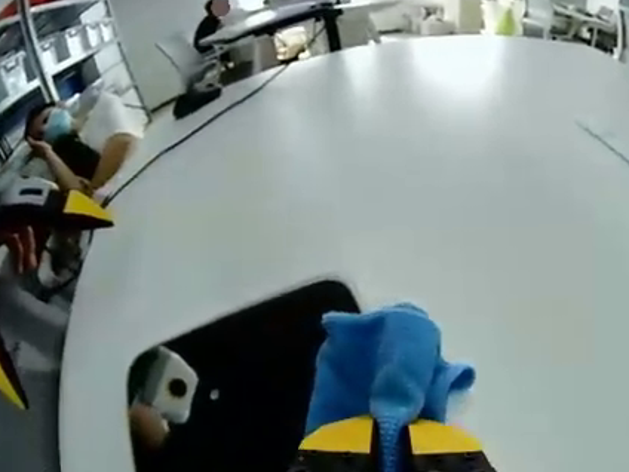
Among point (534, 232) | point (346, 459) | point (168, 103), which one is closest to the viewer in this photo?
point (346, 459)

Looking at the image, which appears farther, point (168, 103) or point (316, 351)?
point (168, 103)

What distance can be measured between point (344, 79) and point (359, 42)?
1.753 meters

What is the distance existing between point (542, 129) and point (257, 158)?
0.292 meters

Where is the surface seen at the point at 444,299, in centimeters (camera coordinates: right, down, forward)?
(6.8, 3.3, 15.4)

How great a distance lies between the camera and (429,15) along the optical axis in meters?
3.670

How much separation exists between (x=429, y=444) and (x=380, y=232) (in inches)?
5.56

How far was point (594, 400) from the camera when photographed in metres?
0.089

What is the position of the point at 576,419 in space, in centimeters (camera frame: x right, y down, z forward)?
(11.8, 8.3, 8.8)

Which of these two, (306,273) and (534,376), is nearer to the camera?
(534,376)

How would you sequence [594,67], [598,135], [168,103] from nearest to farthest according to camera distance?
[598,135]
[594,67]
[168,103]

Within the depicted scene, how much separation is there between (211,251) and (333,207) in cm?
9.7

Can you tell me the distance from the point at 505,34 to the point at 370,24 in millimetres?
2222

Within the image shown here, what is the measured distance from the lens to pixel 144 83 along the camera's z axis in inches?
125.26

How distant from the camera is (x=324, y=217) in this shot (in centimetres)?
22.1

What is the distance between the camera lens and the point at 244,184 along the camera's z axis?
28.1 cm

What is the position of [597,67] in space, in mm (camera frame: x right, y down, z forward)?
(580, -418, 406)

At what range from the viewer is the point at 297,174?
0.881 ft

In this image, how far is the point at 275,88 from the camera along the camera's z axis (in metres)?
0.473

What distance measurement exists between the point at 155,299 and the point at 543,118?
41.2cm

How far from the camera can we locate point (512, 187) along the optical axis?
0.650ft

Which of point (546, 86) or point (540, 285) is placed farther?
point (546, 86)

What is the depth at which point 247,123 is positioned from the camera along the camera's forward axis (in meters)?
0.387
